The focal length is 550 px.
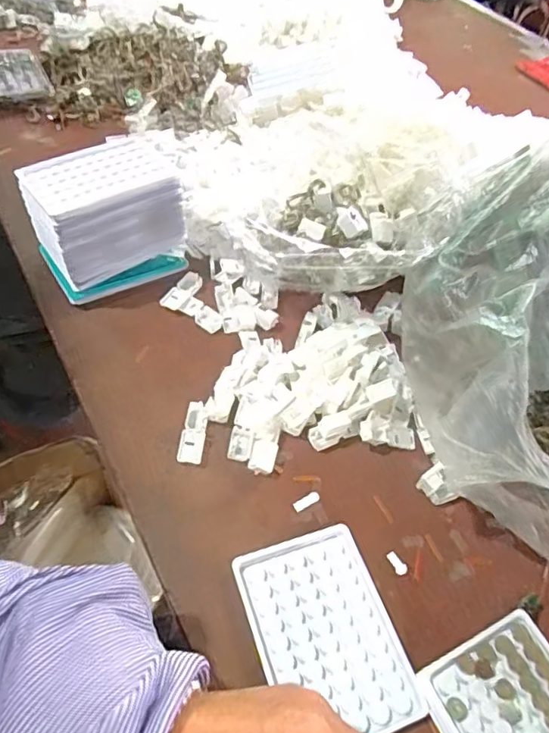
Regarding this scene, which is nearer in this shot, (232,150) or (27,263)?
(27,263)

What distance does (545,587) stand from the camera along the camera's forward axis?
44.6cm

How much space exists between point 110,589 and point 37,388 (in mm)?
869

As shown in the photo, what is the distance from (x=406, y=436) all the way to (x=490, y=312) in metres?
0.139

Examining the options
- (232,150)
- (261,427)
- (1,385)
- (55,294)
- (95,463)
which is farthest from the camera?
(1,385)

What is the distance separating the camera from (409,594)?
0.428 meters

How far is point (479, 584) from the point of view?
1.444 feet

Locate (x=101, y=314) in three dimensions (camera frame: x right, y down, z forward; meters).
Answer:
(-0.175, -0.053, 0.556)

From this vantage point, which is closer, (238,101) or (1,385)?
(238,101)

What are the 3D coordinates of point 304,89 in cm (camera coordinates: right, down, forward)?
(4.4, -40.3, 77.8)

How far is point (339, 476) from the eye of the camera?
0.482m

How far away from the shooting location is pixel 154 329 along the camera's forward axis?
0.552 m

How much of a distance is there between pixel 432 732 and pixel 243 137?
0.679m

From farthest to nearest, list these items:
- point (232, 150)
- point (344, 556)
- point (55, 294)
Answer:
1. point (232, 150)
2. point (55, 294)
3. point (344, 556)

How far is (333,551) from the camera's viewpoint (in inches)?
17.16

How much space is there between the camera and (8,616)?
295mm

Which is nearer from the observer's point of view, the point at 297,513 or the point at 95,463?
the point at 297,513

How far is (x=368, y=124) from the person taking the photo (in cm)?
73.6

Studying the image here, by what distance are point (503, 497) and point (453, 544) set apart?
0.211ft

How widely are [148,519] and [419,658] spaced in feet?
0.707

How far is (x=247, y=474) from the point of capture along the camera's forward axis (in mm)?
467

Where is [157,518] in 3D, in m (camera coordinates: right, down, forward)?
(-0.090, 0.116, 0.435)

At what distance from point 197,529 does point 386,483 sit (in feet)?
0.544
